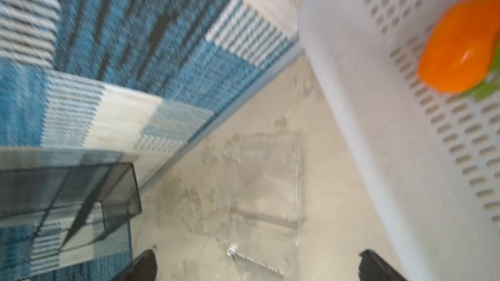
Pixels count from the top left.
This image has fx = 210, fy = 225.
Question: Which side should I shove the orange at x=457, y=54 from, left or right, so it slides out of the frame across the closer side edge?
Answer: left

Question: Which edge of the orange at x=457, y=54, right or left as the camera sees it, should a person grab to hold it at the end nearest the gripper?
Answer: left

